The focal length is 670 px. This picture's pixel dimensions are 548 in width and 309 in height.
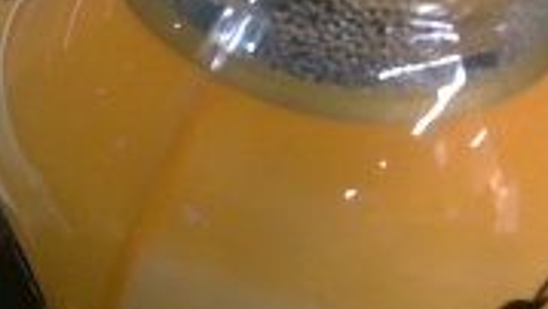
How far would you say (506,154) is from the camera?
0.064 meters

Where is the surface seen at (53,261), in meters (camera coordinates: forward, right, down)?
(0.066, -0.023, 0.011)

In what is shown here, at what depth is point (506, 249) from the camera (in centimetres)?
6.5

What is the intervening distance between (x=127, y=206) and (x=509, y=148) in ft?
0.117

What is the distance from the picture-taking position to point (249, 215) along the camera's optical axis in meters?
0.059

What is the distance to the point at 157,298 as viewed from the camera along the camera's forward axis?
61 mm

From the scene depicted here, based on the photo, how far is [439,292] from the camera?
63mm

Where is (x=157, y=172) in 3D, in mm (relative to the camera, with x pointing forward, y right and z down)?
(59, -11, 2)

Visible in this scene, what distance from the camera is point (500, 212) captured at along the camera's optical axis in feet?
0.210

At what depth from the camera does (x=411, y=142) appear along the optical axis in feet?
0.197

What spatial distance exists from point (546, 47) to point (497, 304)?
0.025 meters

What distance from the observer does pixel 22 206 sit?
6.6 centimetres

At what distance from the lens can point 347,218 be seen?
60mm

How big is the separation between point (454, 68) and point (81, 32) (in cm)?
3.5

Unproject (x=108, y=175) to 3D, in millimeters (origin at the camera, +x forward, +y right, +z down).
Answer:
(61, -15, 2)
